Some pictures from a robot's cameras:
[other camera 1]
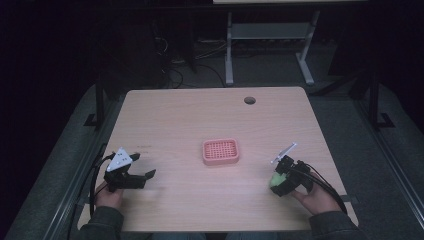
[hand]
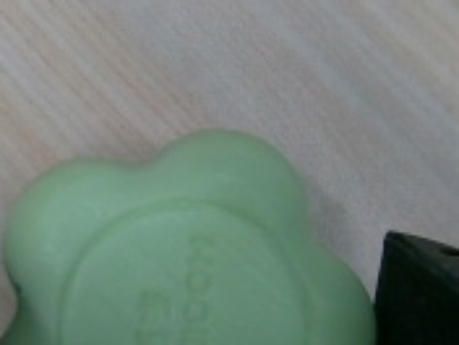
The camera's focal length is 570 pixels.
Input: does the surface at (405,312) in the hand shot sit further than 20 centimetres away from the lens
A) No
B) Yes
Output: A)
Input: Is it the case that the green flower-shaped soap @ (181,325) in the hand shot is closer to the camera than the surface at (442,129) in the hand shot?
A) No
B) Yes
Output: B)
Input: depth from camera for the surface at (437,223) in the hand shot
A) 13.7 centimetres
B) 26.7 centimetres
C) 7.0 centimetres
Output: A)
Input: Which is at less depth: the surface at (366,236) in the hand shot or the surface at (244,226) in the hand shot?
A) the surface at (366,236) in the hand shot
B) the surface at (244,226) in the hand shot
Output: B)
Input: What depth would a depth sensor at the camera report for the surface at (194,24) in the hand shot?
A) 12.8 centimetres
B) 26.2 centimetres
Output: A)
